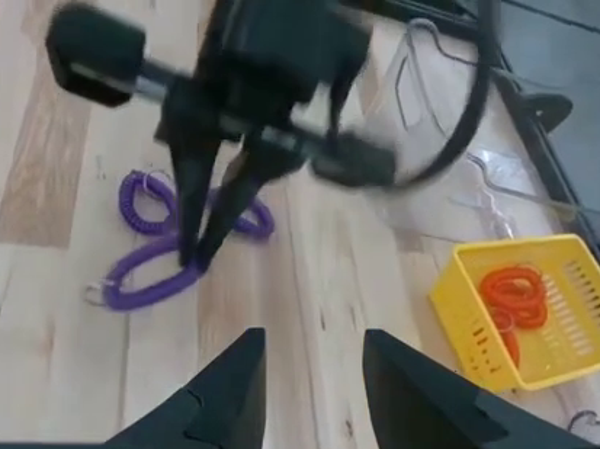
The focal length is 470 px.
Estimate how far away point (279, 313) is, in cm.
34.5
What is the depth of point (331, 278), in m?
0.38
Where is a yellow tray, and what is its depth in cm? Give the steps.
Position in the image: (590, 339)
Endpoints: (516, 240), (559, 382)
Apparent size = √((559 - 516)² + (382 - 240)²) = 148 px
Actual size ≈ 12.0 cm
Distance = focal length · actual size / apparent size = 470 · 12.0 / 148 = 38.1 cm
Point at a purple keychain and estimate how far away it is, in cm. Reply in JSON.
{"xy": [141, 183], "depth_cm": 36.2}
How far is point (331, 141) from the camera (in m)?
0.25
